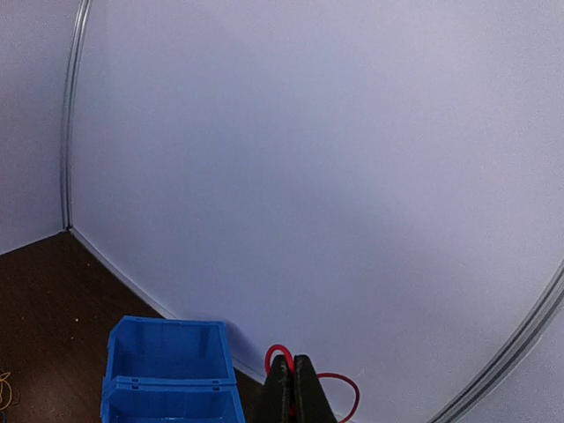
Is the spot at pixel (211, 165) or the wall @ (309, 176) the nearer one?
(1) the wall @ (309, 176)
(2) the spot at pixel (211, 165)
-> (1) the wall @ (309, 176)
